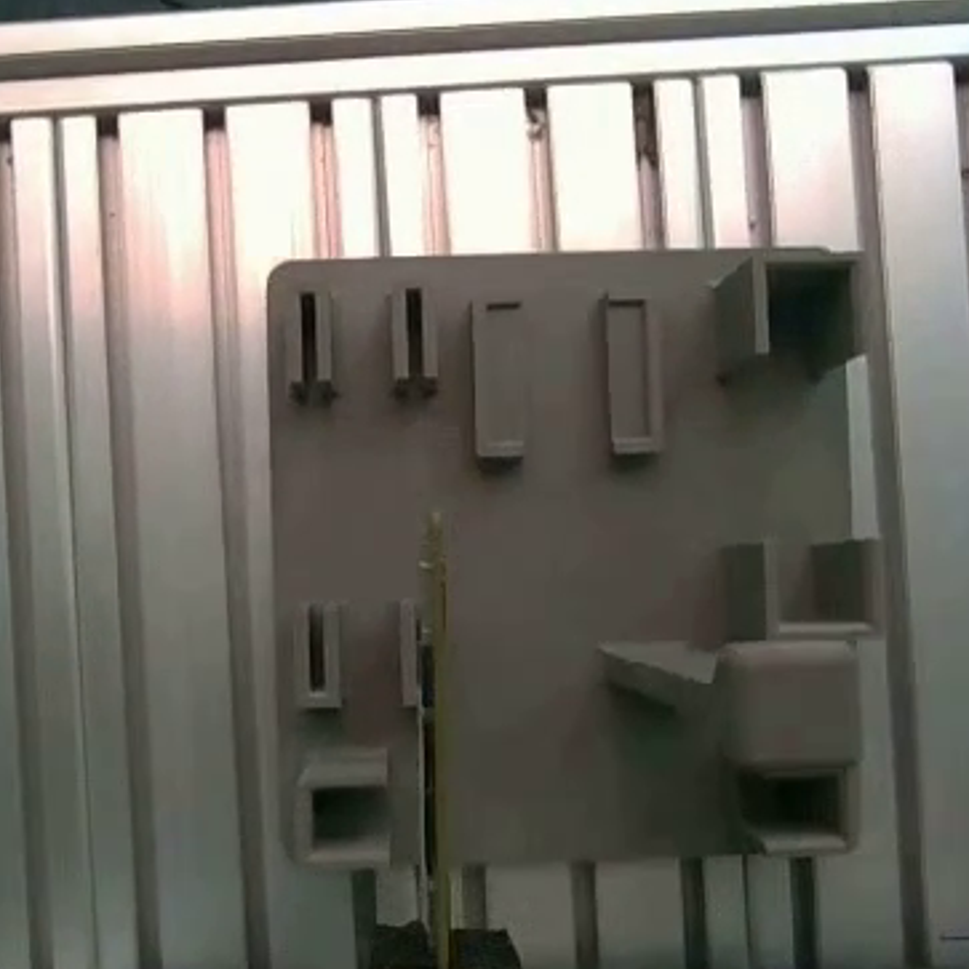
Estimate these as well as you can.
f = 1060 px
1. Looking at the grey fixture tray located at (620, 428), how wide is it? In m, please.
0.200 m.
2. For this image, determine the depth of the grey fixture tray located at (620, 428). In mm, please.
369 mm.
